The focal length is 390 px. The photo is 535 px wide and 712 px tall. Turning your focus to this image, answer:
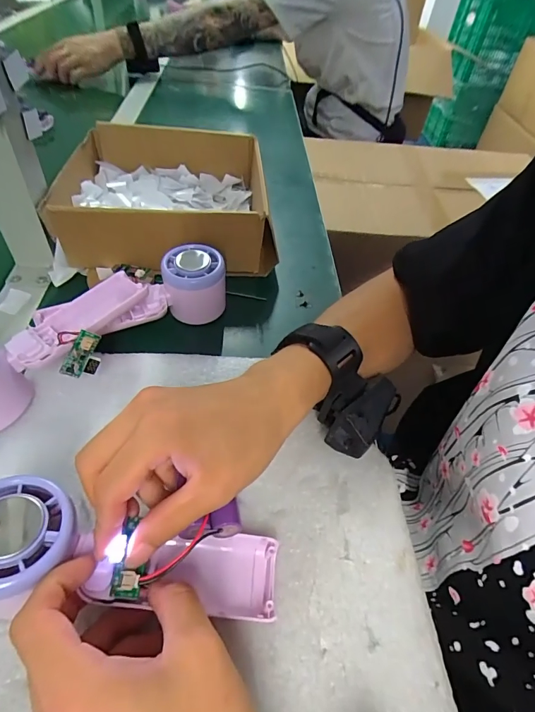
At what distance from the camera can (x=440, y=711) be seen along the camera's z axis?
0.20 m

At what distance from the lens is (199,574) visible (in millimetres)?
227

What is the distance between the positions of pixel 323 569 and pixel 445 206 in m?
0.82

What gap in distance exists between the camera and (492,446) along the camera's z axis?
0.22m

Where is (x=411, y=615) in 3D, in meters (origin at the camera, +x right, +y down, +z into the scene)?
(0.083, 0.149, 0.227)

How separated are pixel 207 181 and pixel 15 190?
248 mm

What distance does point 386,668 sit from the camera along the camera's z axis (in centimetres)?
21.0

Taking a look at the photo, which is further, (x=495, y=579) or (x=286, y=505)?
(x=286, y=505)

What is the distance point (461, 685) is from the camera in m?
0.20

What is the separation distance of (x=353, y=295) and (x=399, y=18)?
3.433 feet

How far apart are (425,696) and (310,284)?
343 millimetres

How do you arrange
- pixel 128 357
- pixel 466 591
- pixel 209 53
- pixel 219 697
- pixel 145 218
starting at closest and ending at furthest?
pixel 219 697
pixel 466 591
pixel 128 357
pixel 145 218
pixel 209 53

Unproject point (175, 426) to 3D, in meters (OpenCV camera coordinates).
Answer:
(-0.045, 0.034, 0.191)

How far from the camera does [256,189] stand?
530 millimetres

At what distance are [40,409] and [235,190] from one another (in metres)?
0.36

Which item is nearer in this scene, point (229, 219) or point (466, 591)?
point (466, 591)

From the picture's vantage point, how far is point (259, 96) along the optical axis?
87.3 centimetres

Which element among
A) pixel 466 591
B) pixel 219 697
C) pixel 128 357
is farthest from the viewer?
pixel 128 357

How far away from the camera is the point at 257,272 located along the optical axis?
428 millimetres

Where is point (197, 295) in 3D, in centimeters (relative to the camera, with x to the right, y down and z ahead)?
(-6.2, -5.4, 34.7)

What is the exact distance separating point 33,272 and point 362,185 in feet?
2.08

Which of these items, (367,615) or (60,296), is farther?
(60,296)

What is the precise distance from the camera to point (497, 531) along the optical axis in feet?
0.68
